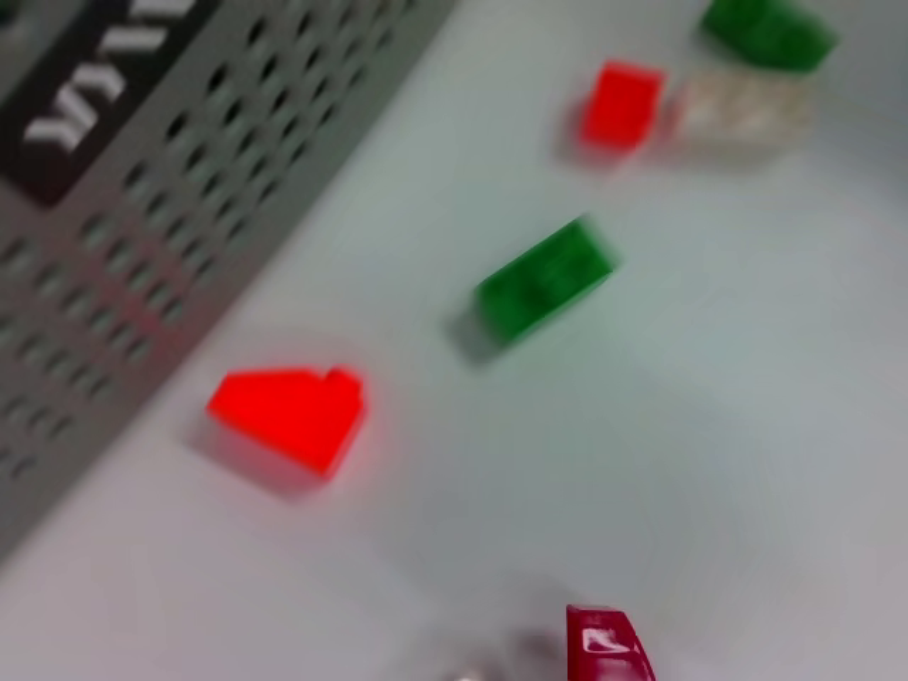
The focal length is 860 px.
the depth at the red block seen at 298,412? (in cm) 19.8 cm, roughly.
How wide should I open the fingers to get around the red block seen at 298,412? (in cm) 1.9 cm, roughly.
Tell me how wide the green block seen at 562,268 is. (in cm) 1.6 cm wide.
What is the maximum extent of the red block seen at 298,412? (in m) 0.029 m.
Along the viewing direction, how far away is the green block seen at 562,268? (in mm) I'd say 210 mm.
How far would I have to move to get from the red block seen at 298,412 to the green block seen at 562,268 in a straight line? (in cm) Around 7.2 cm, point to point.
